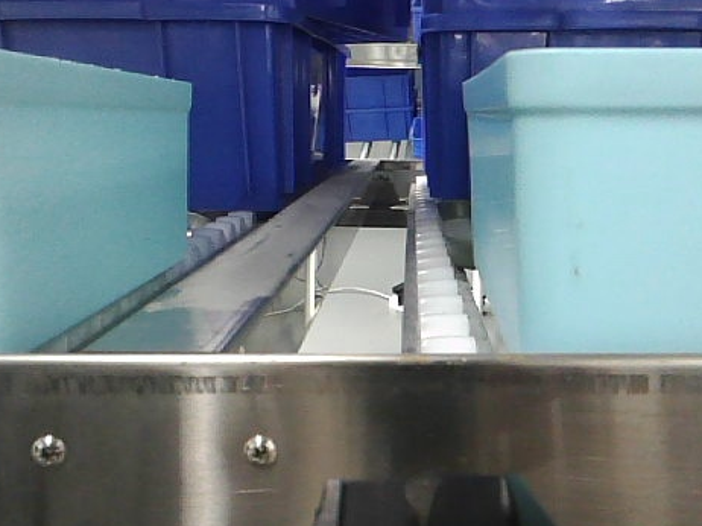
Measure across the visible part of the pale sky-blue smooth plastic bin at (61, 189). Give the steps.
Physical size ≈ 10.7 cm
Edge pixels: (61, 61), (61, 330)
Size in the image = 330 − 61 = 269 px
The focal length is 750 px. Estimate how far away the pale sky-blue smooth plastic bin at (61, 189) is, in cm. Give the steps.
Depth = focal length × physical size / size in the image = 750 × 10.7 / 269 = 29.8 cm
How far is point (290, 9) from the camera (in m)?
0.642
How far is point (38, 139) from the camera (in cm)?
29.1
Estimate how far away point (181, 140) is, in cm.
47.2
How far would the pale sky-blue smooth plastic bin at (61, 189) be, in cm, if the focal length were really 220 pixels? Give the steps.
Depth = focal length × physical size / size in the image = 220 × 10.7 / 269 = 8.8 cm
